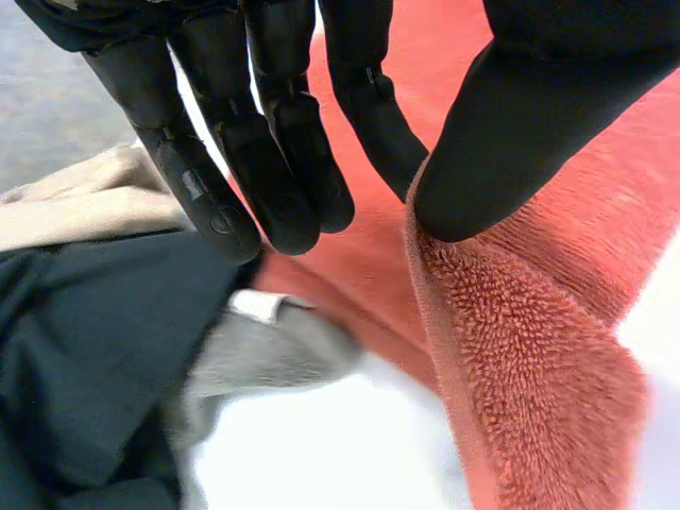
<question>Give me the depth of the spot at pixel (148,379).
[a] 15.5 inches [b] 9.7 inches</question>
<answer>b</answer>
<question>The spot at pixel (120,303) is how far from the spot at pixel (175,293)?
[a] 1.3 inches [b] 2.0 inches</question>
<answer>a</answer>
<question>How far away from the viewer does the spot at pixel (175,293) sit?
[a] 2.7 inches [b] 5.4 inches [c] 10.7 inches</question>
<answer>c</answer>
